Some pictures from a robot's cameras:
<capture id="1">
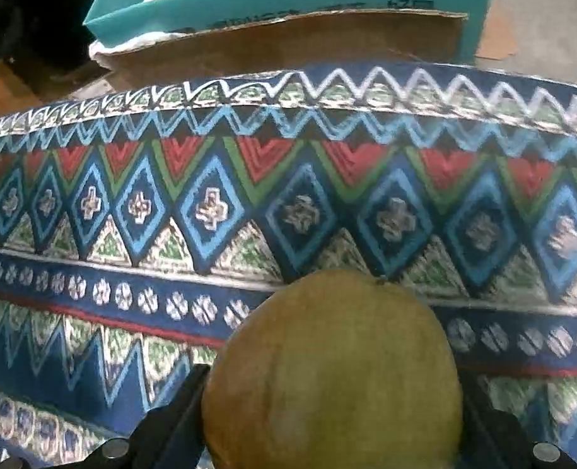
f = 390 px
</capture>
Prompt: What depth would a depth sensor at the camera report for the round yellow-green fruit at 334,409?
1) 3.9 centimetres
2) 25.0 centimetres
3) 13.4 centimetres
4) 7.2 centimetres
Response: 4)

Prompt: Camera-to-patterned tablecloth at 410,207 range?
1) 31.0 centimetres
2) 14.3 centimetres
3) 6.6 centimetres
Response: 2)

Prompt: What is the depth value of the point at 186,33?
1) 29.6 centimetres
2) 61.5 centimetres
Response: 1)

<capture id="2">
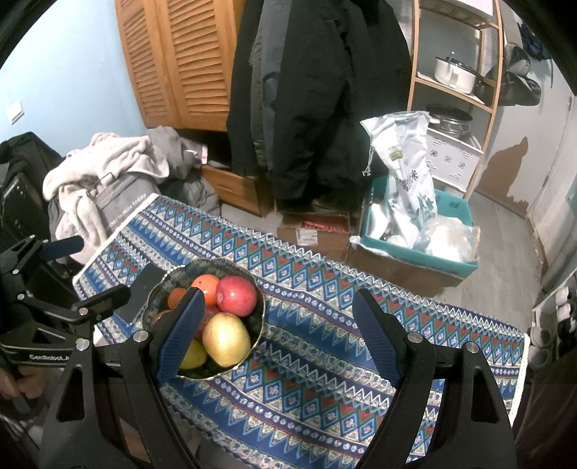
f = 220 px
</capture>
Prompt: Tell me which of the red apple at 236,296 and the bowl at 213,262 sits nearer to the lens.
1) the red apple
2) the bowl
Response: 1)

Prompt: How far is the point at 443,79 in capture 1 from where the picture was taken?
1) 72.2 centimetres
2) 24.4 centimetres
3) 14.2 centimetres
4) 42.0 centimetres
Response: 3)

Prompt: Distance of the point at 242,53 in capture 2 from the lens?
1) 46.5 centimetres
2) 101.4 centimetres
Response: 1)

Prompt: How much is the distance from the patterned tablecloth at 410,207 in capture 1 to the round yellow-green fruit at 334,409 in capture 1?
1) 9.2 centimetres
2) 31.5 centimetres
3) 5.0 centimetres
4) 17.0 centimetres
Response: 1)

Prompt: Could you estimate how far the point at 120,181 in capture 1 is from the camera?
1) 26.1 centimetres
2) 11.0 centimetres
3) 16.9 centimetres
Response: 3)

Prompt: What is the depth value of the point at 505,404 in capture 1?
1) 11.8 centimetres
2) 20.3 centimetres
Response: 1)

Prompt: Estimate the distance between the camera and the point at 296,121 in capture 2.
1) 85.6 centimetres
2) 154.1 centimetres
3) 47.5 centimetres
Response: 3)

